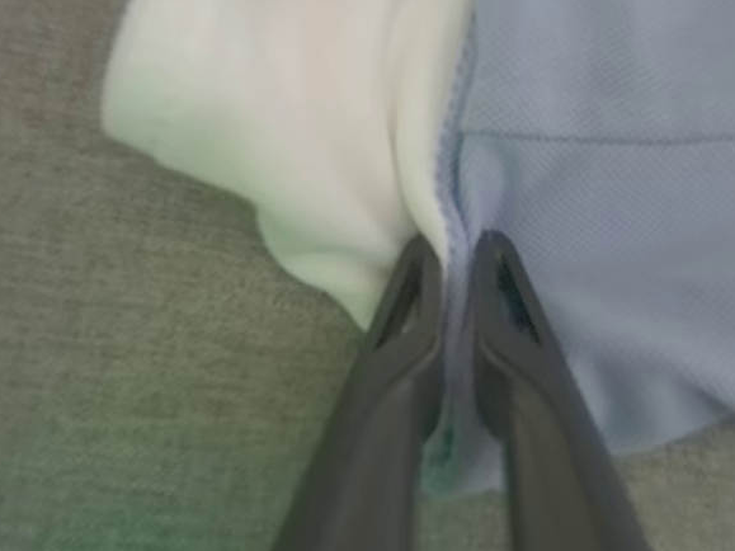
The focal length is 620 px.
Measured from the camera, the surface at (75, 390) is nine centimetres away.
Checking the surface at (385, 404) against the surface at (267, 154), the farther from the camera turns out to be the surface at (267, 154).
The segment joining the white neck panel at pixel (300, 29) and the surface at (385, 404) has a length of six centimetres.
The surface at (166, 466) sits nine centimetres from the camera.
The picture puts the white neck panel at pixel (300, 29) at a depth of nine centimetres.
